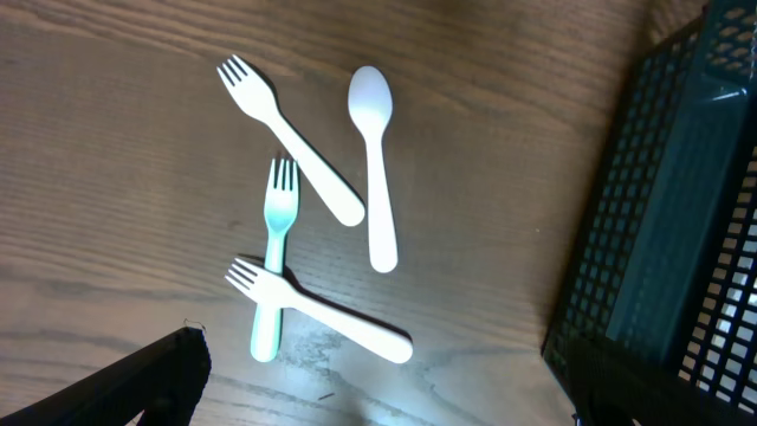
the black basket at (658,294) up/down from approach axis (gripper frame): 0.126 m down
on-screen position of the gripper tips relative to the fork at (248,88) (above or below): below
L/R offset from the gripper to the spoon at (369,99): 0.009 m left
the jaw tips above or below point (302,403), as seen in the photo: above
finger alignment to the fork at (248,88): 0.100 m left, 0.030 m up
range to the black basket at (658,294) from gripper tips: 0.320 m
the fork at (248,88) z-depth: 0.290 m
